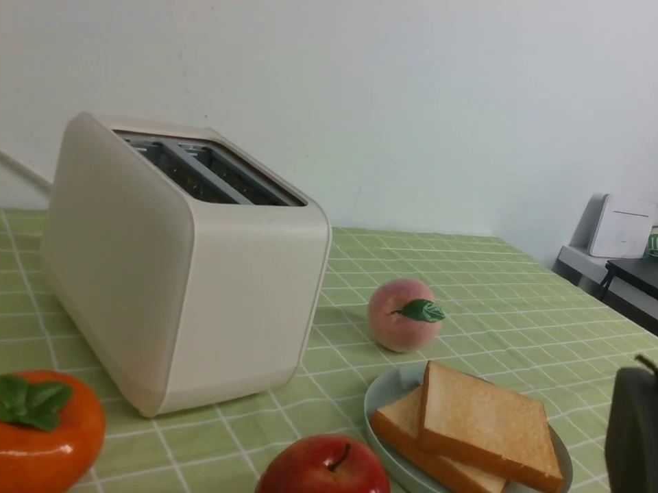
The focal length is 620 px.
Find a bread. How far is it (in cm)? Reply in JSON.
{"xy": [483, 428], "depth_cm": 50.7}
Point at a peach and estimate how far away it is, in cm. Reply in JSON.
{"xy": [404, 313], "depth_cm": 62.4}
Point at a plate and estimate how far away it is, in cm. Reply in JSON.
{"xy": [401, 381], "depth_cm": 57.9}
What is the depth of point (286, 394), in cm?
52.5
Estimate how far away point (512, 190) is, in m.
1.21
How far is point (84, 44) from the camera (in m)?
0.65
